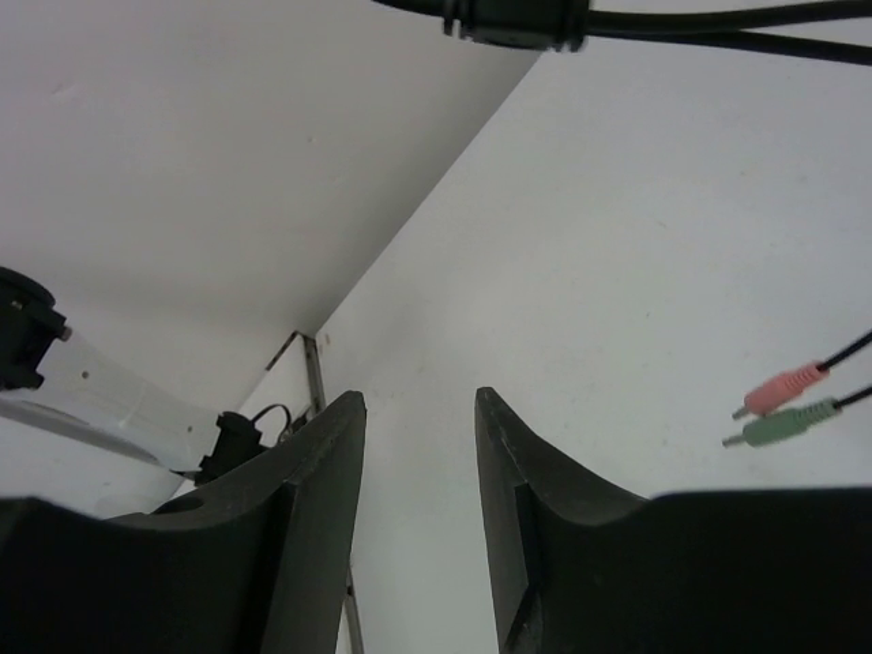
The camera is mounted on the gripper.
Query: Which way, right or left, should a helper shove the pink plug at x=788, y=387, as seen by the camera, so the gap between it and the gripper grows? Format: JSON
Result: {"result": "right"}
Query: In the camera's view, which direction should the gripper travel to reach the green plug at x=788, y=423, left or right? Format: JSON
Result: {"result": "right"}
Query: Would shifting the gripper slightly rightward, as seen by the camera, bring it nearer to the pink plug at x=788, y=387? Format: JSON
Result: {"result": "yes"}
